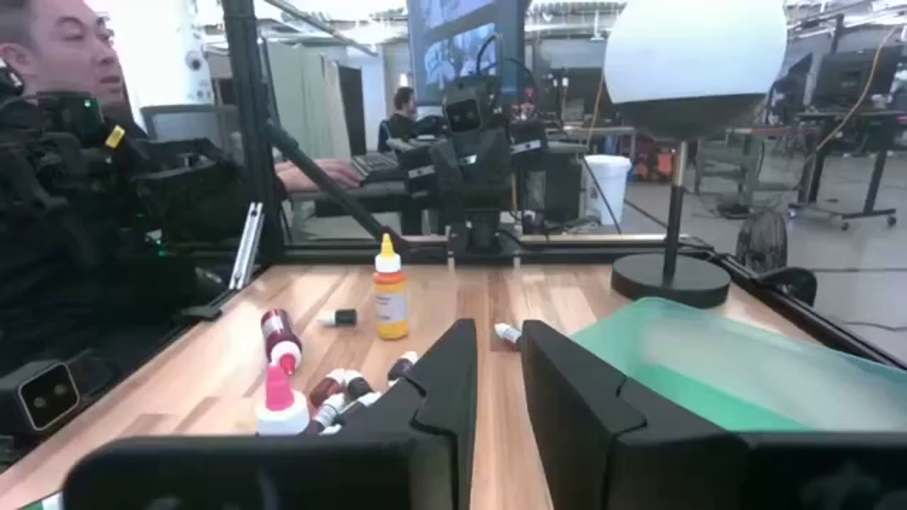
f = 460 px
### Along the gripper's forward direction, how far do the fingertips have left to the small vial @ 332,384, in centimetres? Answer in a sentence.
The small vial @ 332,384 lies ahead of the gripper tips, along the gripper axis, by 25.1 centimetres.

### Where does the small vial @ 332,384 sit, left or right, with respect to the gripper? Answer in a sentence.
Aligning the TCP with the small vial @ 332,384 requires a shift to the left.

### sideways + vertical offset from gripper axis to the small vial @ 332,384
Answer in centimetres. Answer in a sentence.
The alignment correction needed for the small vial @ 332,384 in the gripper's frame is 12.1 centimetres to the left and 19.6 centimetres down.

